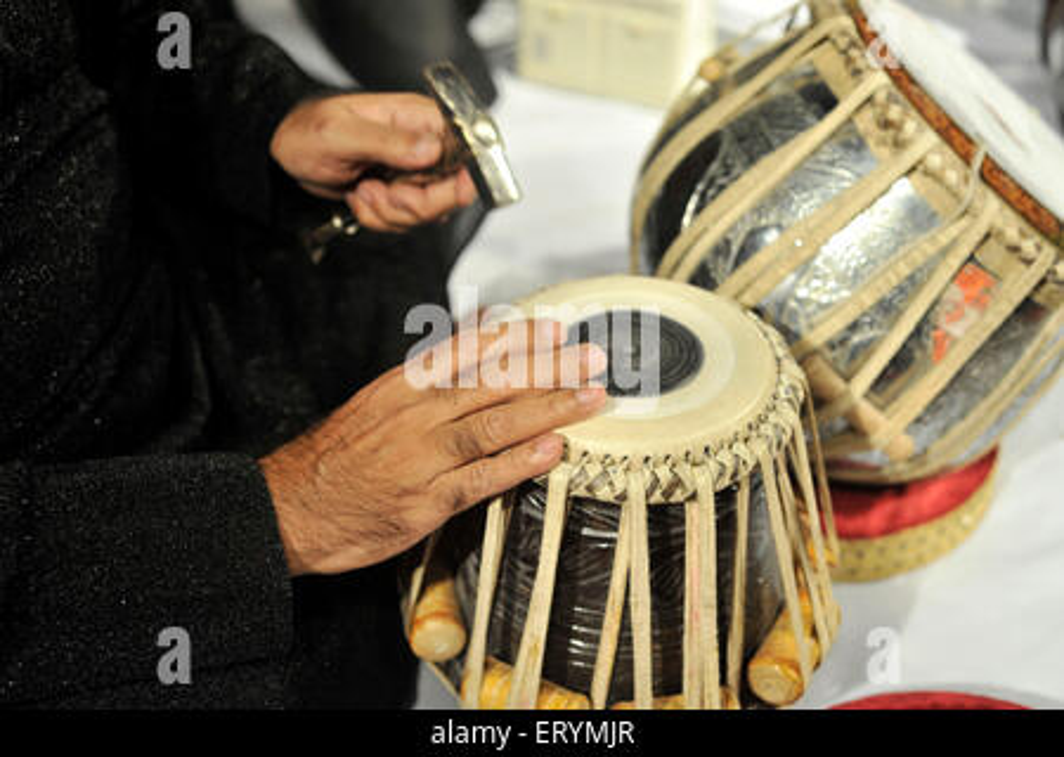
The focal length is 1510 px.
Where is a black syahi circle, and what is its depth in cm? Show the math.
Location: (641, 351)
Endpoints: (571, 327), (698, 370)
Size in pixels = sqrt((698 - 571)^2 + (370 - 327)^2) = 134 px
Real size ≈ 6.7 cm
Depth = focal length * real size / size in pixels = 1510 * 6.7 / 134 = 75.5 cm
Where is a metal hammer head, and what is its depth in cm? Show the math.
Location: (474, 136)
Endpoints: (438, 65), (507, 204)
Size in pixels = sqrt((507 - 438)^2 + (204 - 65)^2) = 155 px
Real size ≈ 8.4 cm
Depth = focal length * real size / size in pixels = 1510 * 8.4 / 155 = 81.8 cm
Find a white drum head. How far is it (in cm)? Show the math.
Location: (686, 403)
Endpoints: (533, 296), (762, 412)
Size in pixels = sqrt((762 - 533)^2 + (412 - 296)^2) = 257 px
Real size ≈ 12.4 cm
Depth = focal length * real size / size in pixels = 1510 * 12.4 / 257 = 72.9 cm
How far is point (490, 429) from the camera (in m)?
0.70
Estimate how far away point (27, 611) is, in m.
0.70
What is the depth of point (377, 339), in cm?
95.4
